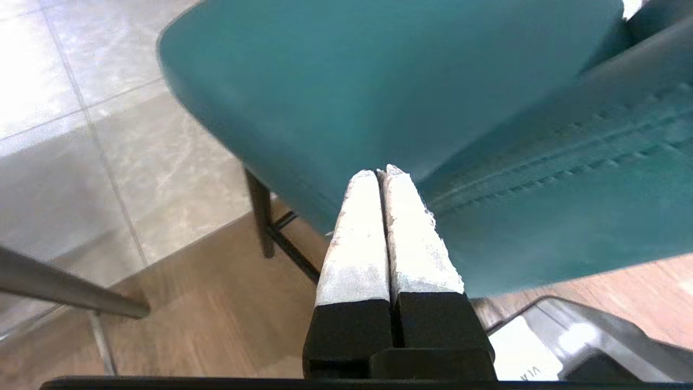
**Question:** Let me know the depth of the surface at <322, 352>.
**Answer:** Looks like 7.5 centimetres.

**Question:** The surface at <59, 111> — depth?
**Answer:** That's 107.5 centimetres.

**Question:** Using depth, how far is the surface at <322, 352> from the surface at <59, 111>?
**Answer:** Just about 137.0 centimetres.

